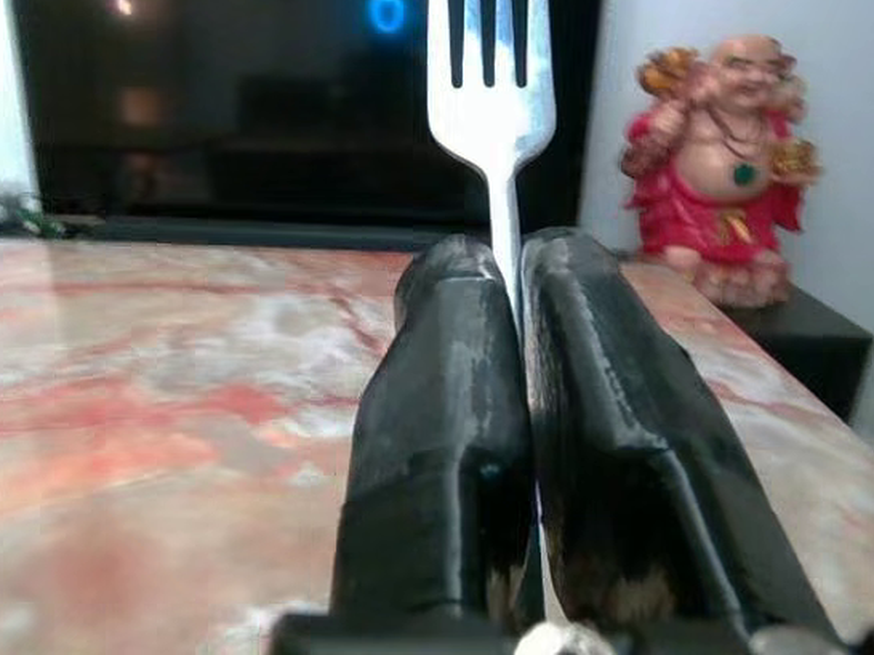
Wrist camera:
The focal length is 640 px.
How far does the fork lie from the point of view of this shot?
(a) 5.1 cm
(b) 2.3 cm
(c) 24.6 cm
(d) 11.2 cm
Answer:
d
I want to know how far the red figurine is from the camera.
(a) 107.5 cm
(b) 220.7 cm
(c) 930.2 cm
(d) 453.2 cm
Answer:
a
Along whichever side is longest, how long is the red figurine?
(a) 44.3 cm
(b) 25.8 cm
(c) 15.0 cm
Answer:
a
